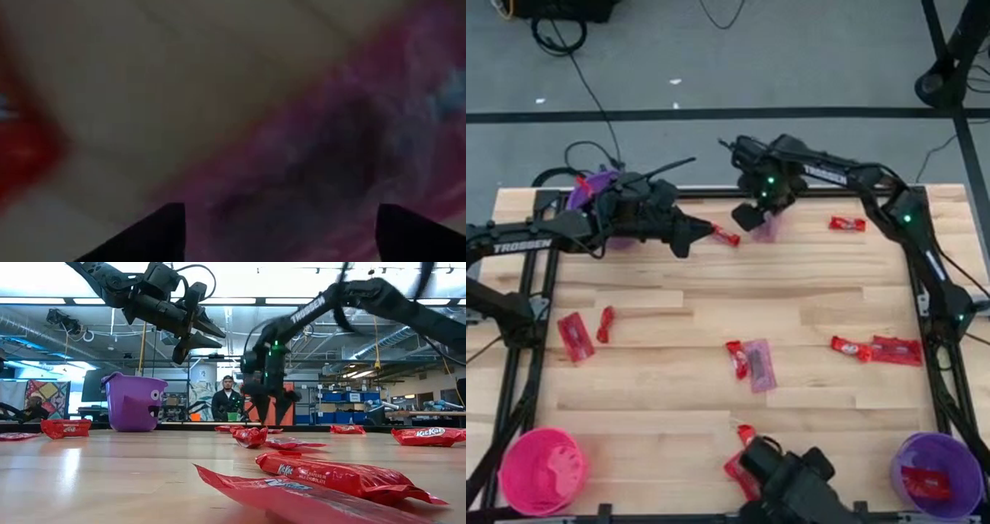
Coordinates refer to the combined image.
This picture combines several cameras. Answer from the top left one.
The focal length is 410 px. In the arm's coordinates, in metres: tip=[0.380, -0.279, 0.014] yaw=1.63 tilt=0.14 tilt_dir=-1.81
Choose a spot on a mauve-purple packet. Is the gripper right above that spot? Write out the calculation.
Mauve-purple packet: pixel (369, 198)
Where the gripper would land: (289, 189)
Offset right in the image ≈ 0.025 m
Offset up in the image ≈ -0.002 m
Image right, in the arm's axes = (cos(yaw), sin(yaw)) = (cos(1.63), sin(1.63)) = (-0.059, 0.998)
Image up, in the arm's axes = (-sin(yaw), cos(yaw)) = (-0.998, -0.059)
Move = offset right × image right + offset up × image up = 0.025 × (-0.059, 0.998) + (-0.002) × (-0.998, -0.059) = (0.001, 0.025) m
New position = tip + move = (0.380, -0.279) + (0.001, 0.025) = (0.381, -0.254) m
Distance to move = √(0.001² + 0.025²) = 0.025 m
Lined up (within 0.02 m)? 0.025 ≥ 0.02, so no
